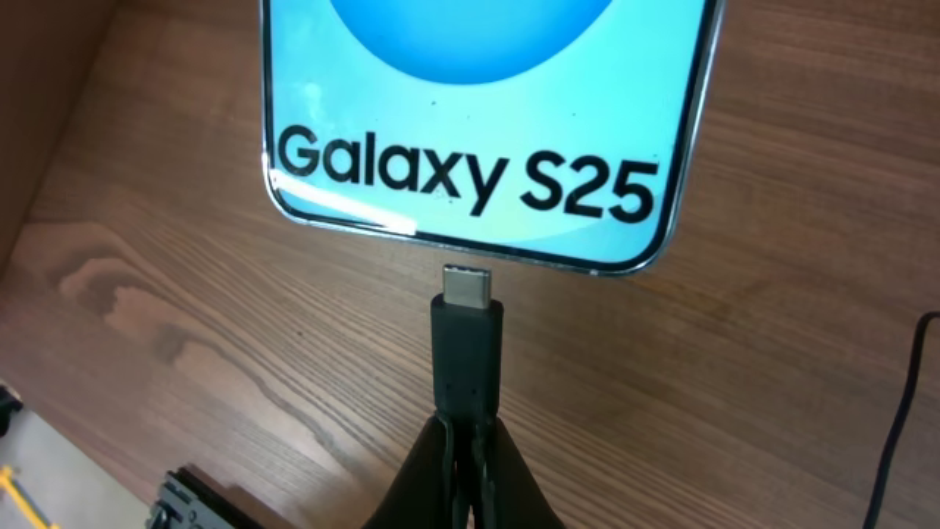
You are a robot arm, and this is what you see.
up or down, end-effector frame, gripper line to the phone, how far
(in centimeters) 6.0 up
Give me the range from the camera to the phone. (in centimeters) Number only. 7.3
